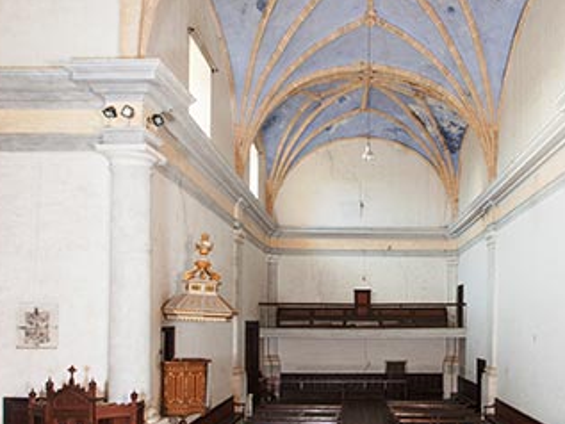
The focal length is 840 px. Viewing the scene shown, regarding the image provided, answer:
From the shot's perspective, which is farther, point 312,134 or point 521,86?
point 312,134

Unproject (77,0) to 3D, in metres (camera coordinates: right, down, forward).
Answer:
(-2.71, -2.82, 11.40)

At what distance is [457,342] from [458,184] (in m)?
5.04

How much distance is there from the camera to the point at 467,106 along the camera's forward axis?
18.9m

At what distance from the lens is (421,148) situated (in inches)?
1087

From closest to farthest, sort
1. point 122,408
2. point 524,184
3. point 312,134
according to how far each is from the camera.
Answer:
1. point 122,408
2. point 524,184
3. point 312,134

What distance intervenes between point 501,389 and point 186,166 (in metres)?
8.99

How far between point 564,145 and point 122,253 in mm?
6725

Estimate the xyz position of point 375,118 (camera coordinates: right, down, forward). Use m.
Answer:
(2.94, -2.97, 26.45)

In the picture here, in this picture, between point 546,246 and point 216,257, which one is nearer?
point 546,246

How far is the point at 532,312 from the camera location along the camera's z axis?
15.2m

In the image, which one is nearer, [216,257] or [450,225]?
[216,257]

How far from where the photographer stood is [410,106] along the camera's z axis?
79.9 feet

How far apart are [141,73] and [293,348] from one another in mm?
18270

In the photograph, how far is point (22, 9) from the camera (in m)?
11.5

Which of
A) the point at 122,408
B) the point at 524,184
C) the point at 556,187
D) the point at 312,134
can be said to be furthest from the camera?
the point at 312,134

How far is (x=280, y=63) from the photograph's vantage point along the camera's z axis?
1803 cm

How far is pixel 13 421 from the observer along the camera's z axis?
11114 mm

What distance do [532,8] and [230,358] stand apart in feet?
32.6

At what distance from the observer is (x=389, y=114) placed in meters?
25.7

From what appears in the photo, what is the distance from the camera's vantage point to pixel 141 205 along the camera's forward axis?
10977 mm

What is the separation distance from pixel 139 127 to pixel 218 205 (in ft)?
19.9

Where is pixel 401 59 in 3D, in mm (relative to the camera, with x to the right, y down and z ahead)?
(2777, -3552, 19292)
